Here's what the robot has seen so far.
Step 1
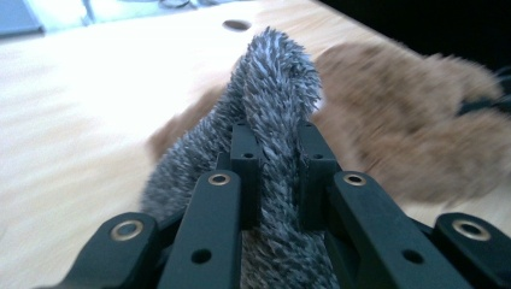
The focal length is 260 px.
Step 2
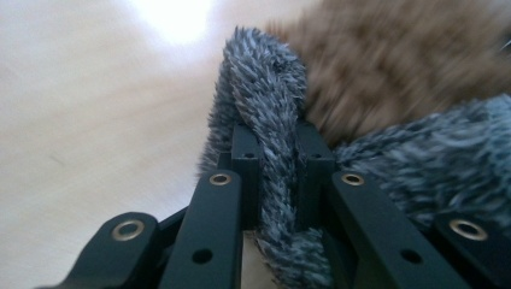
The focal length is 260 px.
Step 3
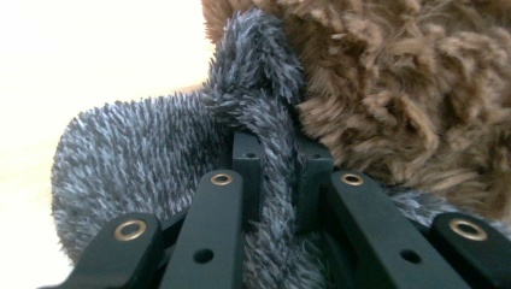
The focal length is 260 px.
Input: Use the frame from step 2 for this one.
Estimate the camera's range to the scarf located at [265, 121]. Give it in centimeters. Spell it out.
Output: ten centimetres
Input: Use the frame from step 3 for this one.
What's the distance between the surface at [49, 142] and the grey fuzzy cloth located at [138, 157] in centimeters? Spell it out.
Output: six centimetres
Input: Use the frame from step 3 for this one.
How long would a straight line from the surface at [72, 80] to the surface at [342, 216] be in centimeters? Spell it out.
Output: fifteen centimetres
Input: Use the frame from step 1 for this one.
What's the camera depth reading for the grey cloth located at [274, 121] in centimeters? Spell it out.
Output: ten centimetres
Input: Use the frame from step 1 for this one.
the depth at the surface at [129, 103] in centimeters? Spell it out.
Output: thirty centimetres
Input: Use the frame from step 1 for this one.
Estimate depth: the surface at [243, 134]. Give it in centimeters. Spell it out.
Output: ten centimetres
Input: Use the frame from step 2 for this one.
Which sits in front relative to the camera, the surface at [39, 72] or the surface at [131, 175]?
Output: the surface at [131, 175]
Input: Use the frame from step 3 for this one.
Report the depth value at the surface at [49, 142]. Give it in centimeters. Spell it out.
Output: twelve centimetres
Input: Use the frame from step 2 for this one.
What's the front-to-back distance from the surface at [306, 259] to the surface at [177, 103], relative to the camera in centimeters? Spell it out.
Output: ten centimetres
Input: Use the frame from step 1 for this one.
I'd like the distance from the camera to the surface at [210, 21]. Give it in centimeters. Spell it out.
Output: forty-seven centimetres
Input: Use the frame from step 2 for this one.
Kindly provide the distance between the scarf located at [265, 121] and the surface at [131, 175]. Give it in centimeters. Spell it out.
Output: ten centimetres
